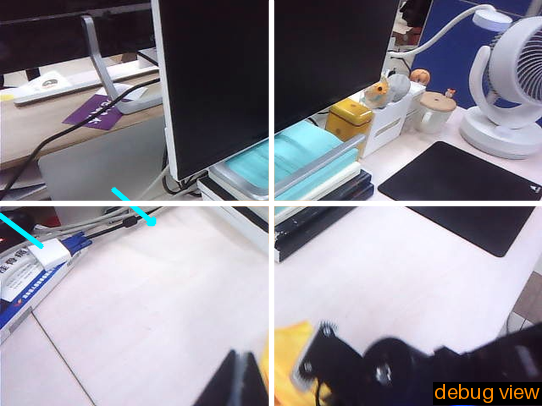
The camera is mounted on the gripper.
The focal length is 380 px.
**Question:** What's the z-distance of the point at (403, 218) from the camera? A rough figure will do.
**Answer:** 78cm

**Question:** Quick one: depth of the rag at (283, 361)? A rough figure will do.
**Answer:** 51cm

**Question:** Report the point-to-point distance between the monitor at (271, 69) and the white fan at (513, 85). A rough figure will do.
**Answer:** 65cm

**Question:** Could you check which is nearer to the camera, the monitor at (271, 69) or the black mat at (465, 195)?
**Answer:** The monitor

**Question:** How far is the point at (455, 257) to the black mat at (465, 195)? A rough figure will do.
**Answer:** 21cm

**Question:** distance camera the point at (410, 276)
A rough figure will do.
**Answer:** 66cm

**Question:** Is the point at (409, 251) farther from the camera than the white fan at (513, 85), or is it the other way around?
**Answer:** The white fan at (513, 85)

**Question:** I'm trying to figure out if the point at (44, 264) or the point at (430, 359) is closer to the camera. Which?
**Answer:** The point at (430, 359)

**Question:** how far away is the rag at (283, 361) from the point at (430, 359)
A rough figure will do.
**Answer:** 25cm

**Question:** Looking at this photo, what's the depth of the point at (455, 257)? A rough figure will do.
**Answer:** 70cm

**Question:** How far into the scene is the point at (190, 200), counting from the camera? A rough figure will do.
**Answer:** 76cm

